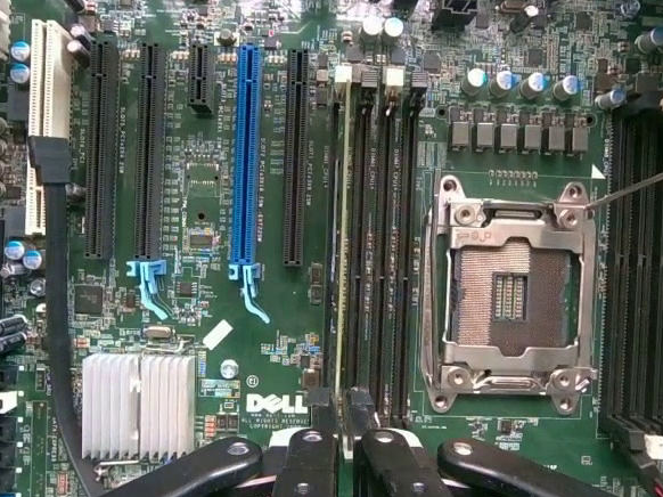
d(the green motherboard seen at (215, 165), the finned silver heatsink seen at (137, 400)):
0.10 m
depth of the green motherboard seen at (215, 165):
0.19 m
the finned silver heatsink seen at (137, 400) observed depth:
0.18 m
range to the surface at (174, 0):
0.19 m
